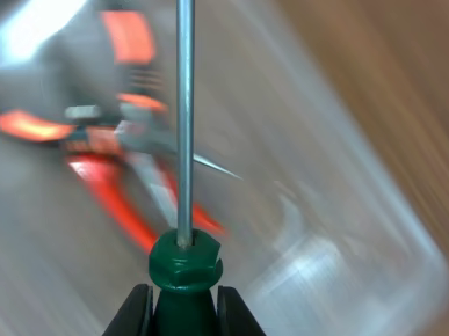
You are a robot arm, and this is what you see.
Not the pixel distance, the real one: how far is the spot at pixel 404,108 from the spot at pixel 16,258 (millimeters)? 294 mm
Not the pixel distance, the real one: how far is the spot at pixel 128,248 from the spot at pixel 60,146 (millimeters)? 84 mm
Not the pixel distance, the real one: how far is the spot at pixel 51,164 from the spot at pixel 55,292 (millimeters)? 88 mm
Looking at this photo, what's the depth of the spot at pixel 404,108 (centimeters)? 28.9 cm
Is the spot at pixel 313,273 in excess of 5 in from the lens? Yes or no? yes
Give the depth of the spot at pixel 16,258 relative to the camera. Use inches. 9.4 in
